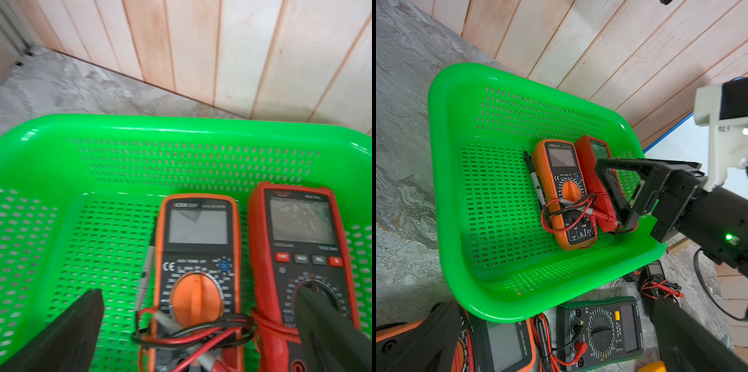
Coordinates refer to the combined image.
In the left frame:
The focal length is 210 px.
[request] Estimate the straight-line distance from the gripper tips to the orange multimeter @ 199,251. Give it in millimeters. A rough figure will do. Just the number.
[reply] 97
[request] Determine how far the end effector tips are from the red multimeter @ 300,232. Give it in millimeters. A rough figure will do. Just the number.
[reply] 124
